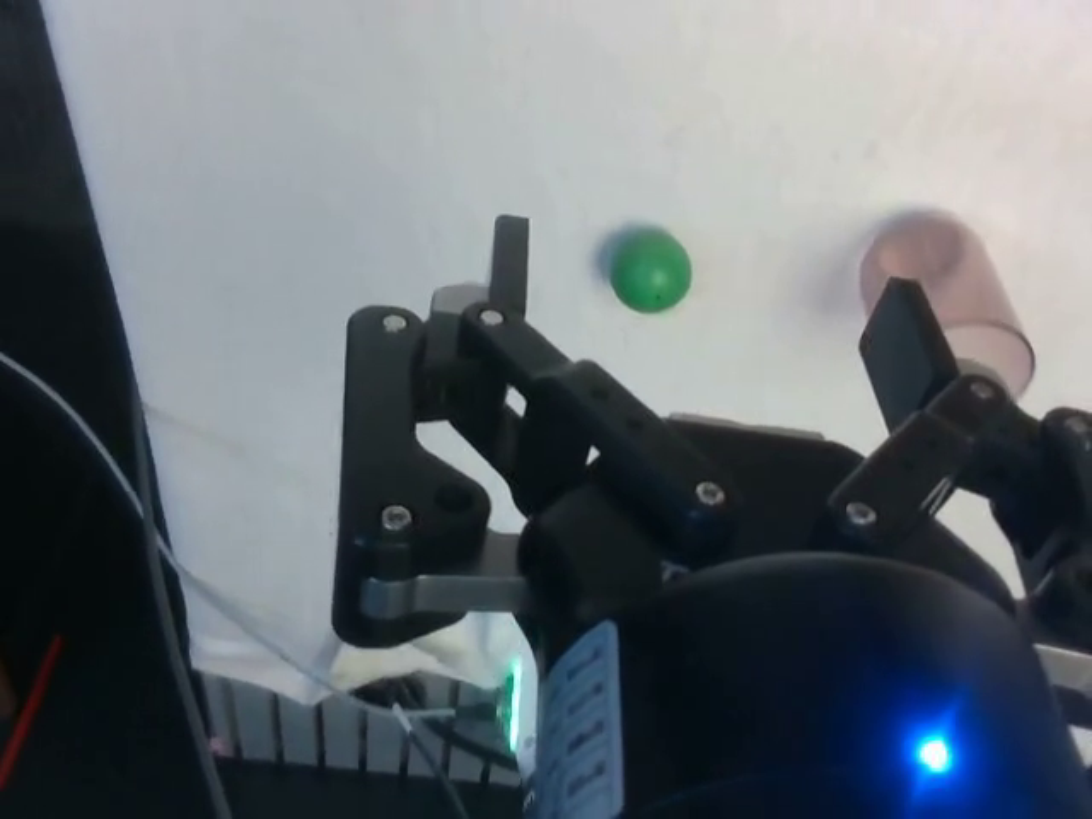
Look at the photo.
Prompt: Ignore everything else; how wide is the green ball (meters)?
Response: 0.042m

